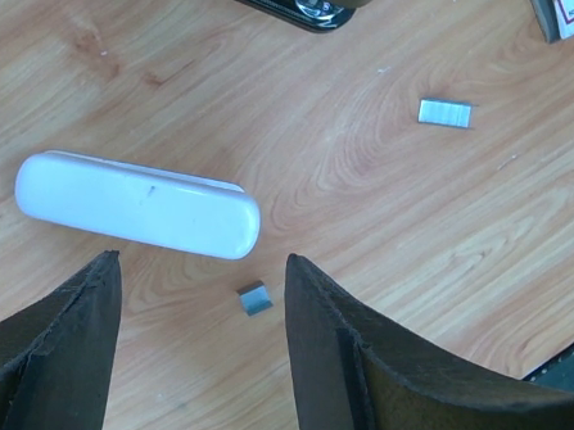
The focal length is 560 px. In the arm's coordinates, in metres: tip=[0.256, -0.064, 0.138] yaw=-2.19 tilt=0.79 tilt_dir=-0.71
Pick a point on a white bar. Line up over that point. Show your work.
White bar: pixel (186, 213)
Where the gripper would land: (182, 222)
Gap right in the image: about 0.002 m
Gap up in the image: about 0.004 m
Image right, in the arm's axes = (cos(yaw), sin(yaw)) = (cos(-2.19), sin(-2.19)) = (-0.580, -0.814)
Image up, in the arm's axes = (-sin(yaw), cos(yaw)) = (0.814, -0.580)
Move = gap right * image right + gap up * image up = 0.002 * (-0.580, -0.814) + 0.004 * (0.814, -0.580) = (0.002, -0.004) m
Target = tip + move = (0.256, -0.064) + (0.002, -0.004) = (0.258, -0.068) m
Length of the move = sqrt(0.002^2 + (-0.004)^2) = 0.004 m
Lined up before the move (within 0.02 m)? 0.004 < 0.02, so yes
